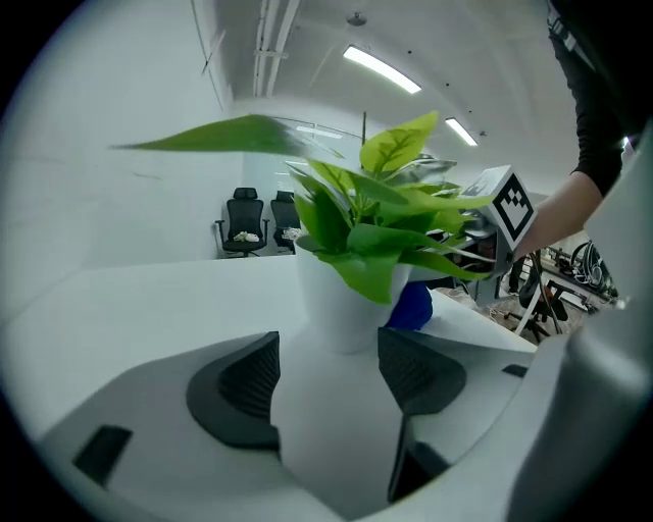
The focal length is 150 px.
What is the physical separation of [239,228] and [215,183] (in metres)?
0.66

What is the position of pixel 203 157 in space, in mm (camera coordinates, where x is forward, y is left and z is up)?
(1032, 1143, 944)

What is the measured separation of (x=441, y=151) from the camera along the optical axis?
123.70 inches

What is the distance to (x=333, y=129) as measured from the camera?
2133 millimetres

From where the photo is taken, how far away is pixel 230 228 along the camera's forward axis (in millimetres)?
1850

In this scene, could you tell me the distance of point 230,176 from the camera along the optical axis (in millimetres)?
1795

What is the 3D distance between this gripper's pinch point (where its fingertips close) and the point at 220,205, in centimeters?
233.5

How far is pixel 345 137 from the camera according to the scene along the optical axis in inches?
88.37

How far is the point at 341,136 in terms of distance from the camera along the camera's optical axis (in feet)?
7.27

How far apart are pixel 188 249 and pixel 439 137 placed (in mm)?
5404

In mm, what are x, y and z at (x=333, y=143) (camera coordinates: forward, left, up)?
(2217, -82, 1952)

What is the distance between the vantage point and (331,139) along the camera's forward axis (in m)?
2.18

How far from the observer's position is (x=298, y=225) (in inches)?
90.33

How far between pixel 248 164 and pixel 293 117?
3.337ft

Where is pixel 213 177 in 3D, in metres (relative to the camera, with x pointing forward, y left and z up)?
(1.386, 1.288, 0.927)

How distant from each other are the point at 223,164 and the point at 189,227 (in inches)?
51.98

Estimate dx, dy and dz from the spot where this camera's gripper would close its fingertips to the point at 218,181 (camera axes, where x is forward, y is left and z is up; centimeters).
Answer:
(147.4, 138.1, 103.7)

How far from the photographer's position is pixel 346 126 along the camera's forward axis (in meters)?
2.18

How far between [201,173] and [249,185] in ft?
3.19

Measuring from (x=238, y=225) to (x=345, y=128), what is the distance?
237.1 cm
